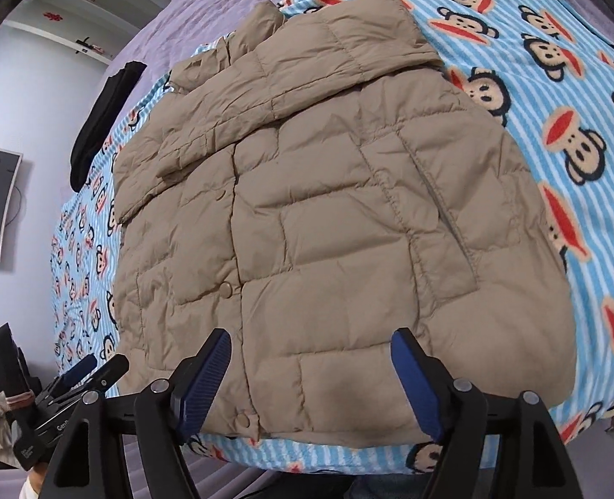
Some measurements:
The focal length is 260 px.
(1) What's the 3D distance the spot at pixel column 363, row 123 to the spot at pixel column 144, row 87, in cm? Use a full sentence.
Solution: The vector from the spot at pixel column 363, row 123 to the spot at pixel column 144, row 87 has a length of 68.6 centimeters.
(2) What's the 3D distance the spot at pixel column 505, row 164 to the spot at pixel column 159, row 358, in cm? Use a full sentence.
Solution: The vector from the spot at pixel column 505, row 164 to the spot at pixel column 159, row 358 has a length of 40.0 centimeters.
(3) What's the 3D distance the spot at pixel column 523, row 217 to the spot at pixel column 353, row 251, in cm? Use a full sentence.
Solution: The vector from the spot at pixel column 523, row 217 to the spot at pixel column 353, row 251 has a length of 13.8 centimeters.
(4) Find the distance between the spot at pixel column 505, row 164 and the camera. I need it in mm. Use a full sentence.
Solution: In this image, the depth of the spot at pixel column 505, row 164 is roughly 157 millimeters.
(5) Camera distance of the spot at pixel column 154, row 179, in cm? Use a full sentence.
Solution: From where the picture was taken, the spot at pixel column 154, row 179 is about 32.7 centimeters away.
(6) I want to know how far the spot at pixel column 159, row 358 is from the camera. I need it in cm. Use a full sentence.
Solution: The distance between the lens and the spot at pixel column 159, row 358 is 25.7 centimeters.
